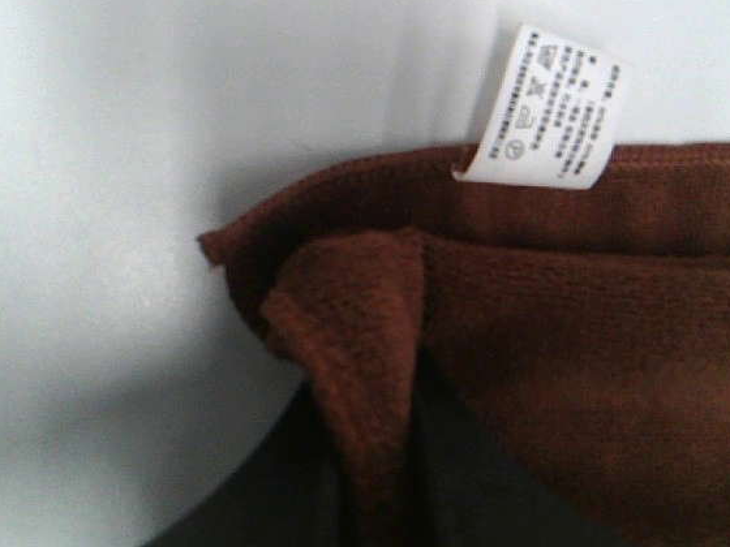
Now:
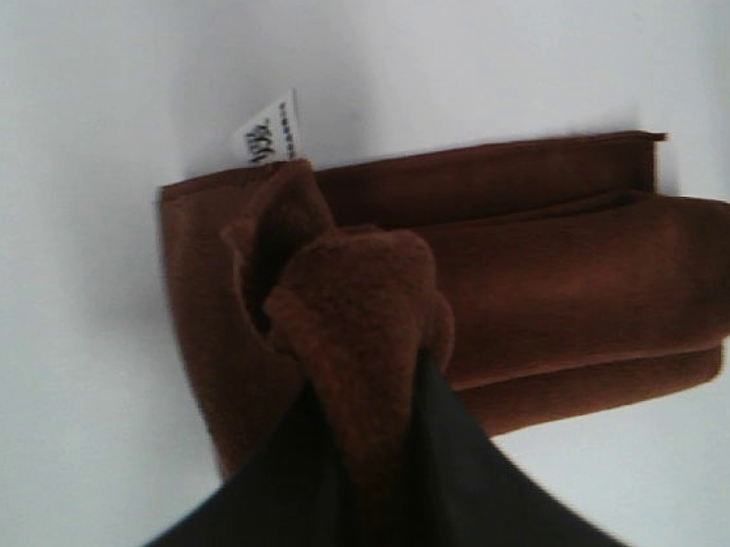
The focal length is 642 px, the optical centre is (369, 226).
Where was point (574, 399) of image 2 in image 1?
out of view
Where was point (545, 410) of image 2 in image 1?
out of view
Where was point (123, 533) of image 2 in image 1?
out of view
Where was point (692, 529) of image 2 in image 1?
out of view
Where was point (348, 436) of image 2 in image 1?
on the gripper
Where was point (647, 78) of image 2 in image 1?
out of view
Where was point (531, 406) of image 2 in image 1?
out of view
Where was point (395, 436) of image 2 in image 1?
on the gripper
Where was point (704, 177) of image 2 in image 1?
out of view
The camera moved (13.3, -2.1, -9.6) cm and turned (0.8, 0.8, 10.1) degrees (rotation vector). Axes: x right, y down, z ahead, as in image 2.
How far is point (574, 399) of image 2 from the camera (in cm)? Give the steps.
In image 1: out of view, so can't triangulate
Estimated depth ≈ 25.5 cm
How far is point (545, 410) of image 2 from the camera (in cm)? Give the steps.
In image 1: out of view, so can't triangulate
Estimated depth ≈ 25.2 cm
